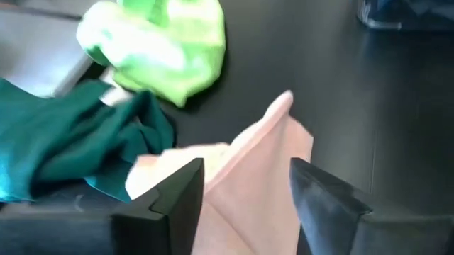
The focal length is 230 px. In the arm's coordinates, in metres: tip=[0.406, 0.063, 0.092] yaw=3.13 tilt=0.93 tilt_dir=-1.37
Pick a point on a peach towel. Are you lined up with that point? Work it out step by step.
Peach towel: pixel (247, 205)
Spot straight below the gripper: (267, 201)
Error right in the image ≈ -0.012 m
Error up in the image ≈ -0.005 m
Image right, in the arm's axes = (cos(yaw), sin(yaw)) = (cos(3.13), sin(3.13)) = (-1.000, 0.012)
Image up, in the arm's axes = (-sin(yaw), cos(yaw)) = (-0.012, -1.000)
Move = error right × image right + error up × image up = -0.012 × (-1.000, 0.012) + (-0.005) × (-0.012, -1.000) = (0.012, 0.005) m
Target = tip + move = (0.406, 0.063) + (0.012, 0.005) = (0.418, 0.068) m
Length of the move = √(0.012² + 0.005²) = 0.013 m
Lined up (within 0.02 m)? 0.013 < 0.02, so yes
